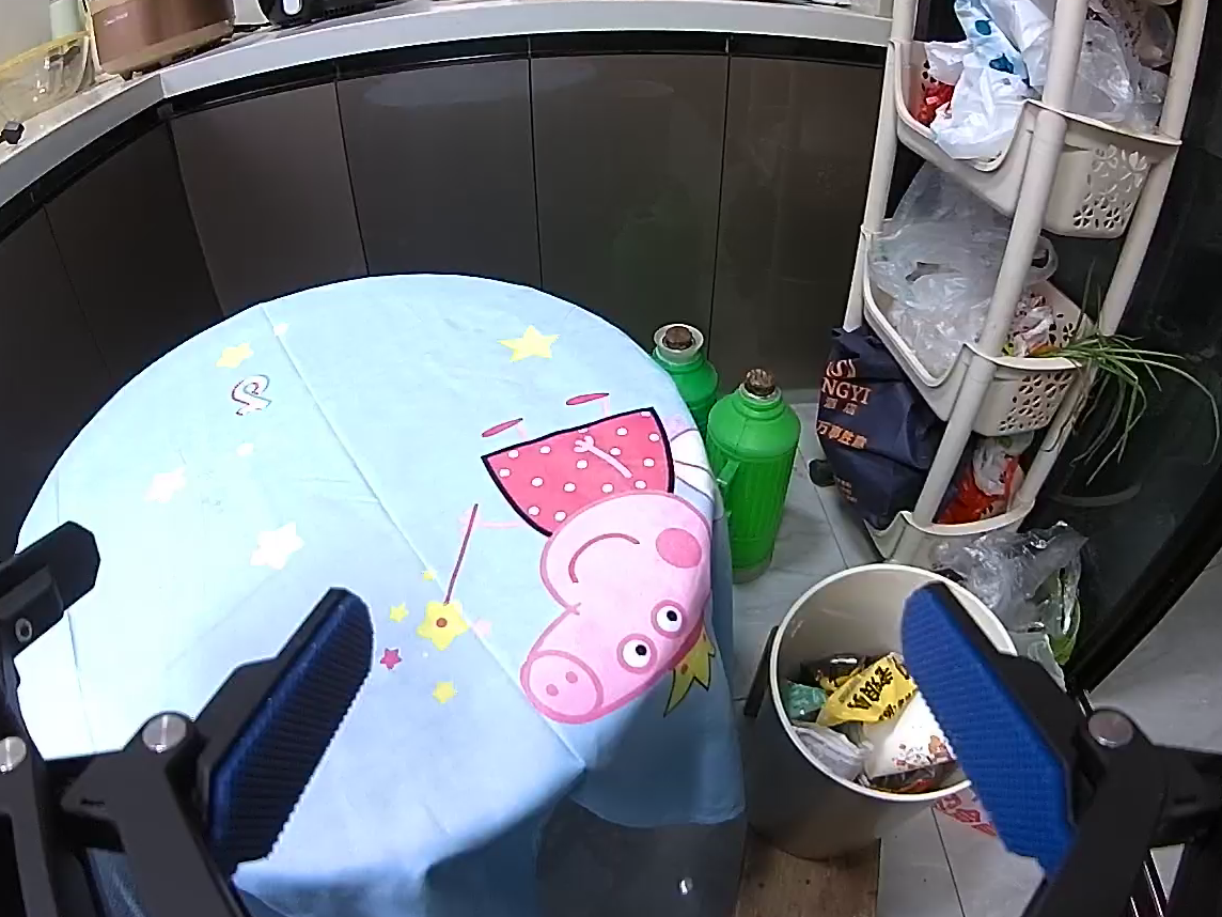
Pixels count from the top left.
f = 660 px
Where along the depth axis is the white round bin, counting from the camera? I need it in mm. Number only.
418
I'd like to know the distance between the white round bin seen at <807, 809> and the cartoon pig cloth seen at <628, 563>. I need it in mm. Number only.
256
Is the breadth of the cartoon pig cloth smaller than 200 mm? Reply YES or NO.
YES
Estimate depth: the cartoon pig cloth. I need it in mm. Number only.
374
